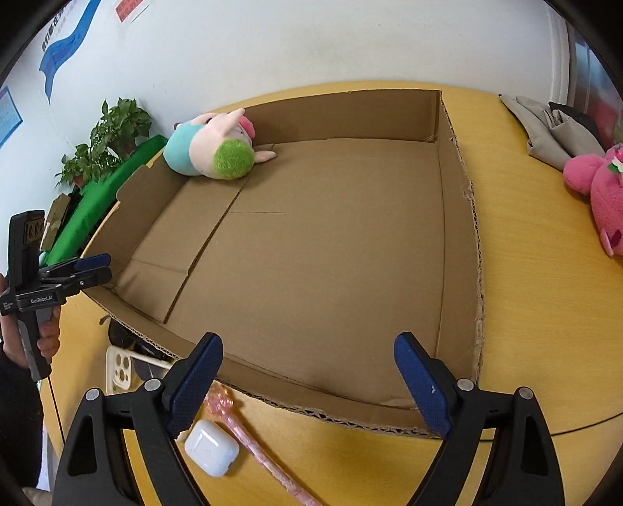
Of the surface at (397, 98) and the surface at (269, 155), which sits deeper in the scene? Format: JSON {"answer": "surface at (269, 155)"}
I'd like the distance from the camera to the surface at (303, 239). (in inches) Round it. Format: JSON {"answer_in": 9}
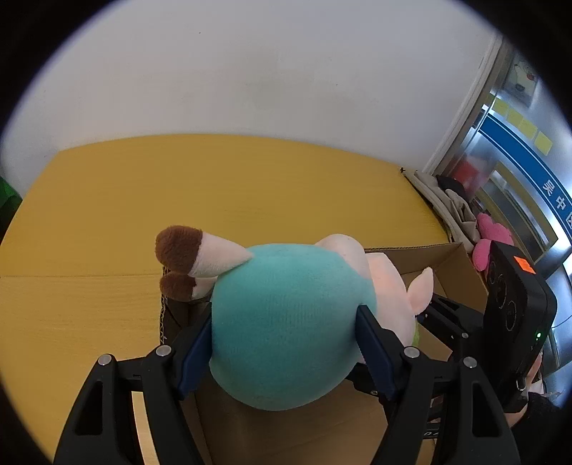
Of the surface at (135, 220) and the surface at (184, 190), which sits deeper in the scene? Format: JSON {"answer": "surface at (184, 190)"}
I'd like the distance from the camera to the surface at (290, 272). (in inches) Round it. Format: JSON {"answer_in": 4}
